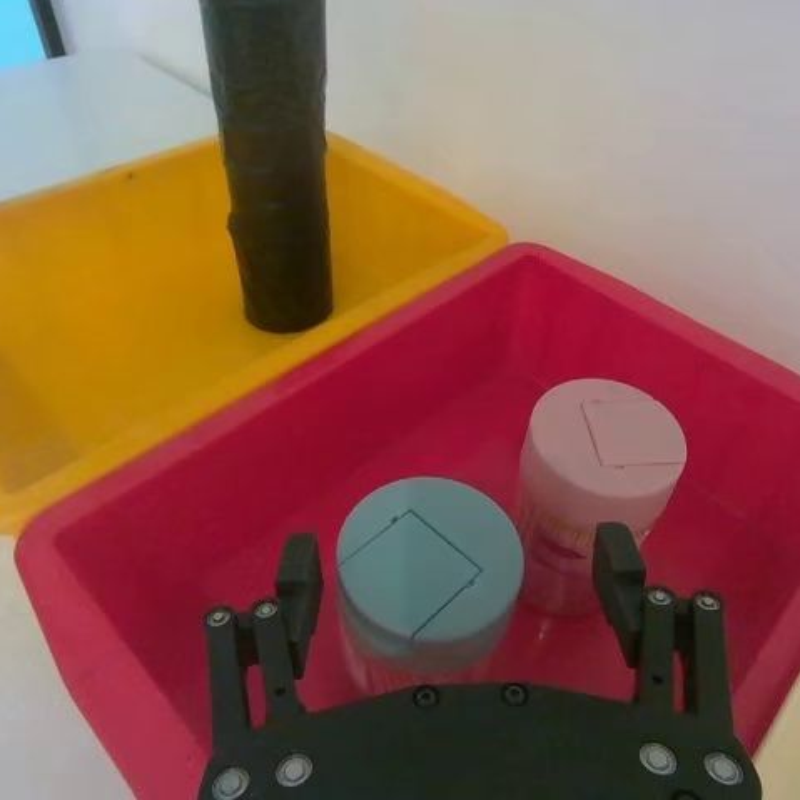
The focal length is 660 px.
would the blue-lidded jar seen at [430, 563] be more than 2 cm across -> yes
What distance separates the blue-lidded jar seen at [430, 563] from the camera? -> approx. 17.1 cm
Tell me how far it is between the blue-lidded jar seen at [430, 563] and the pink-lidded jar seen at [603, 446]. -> approx. 6.9 cm
